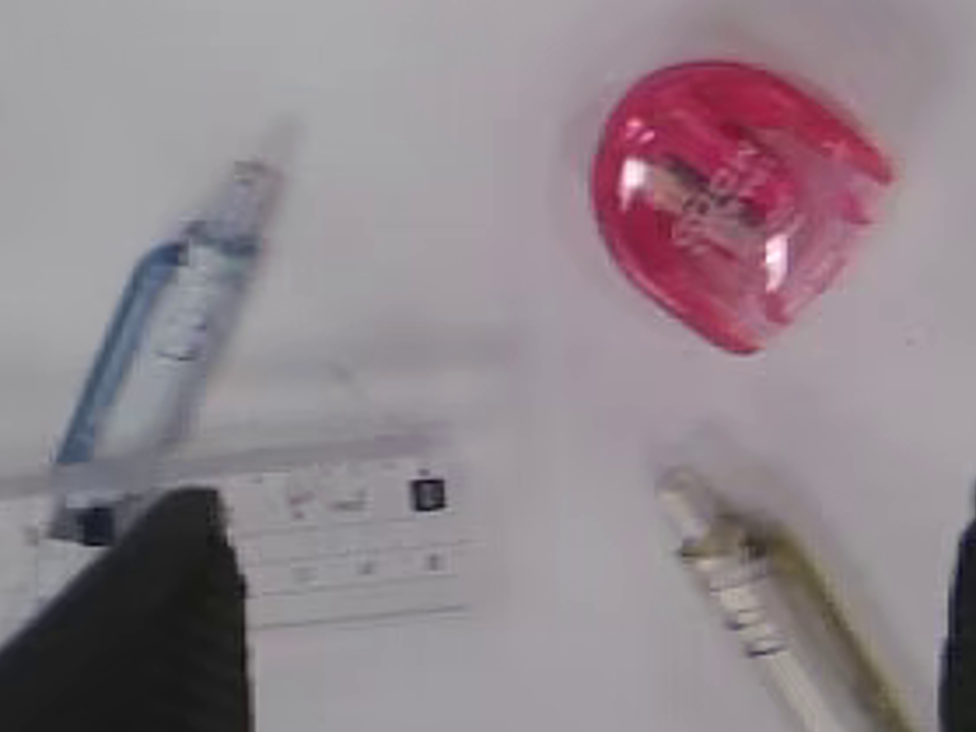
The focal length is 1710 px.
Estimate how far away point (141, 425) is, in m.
0.26
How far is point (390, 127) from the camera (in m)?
0.26
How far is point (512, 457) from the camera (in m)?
0.27
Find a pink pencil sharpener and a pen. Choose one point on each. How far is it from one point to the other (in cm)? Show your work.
Pink pencil sharpener: pixel (732, 187), depth ≈ 24.4 cm
Pen: pixel (750, 569), depth ≈ 26.1 cm
Offset across the image ≈ 5.8 cm
Depth offset = 26.1 − 24.4 = 1.7 cm
Distance = √(offset across the image² + depth offset²) = √(5.8² + 1.7²) = 6.0 cm
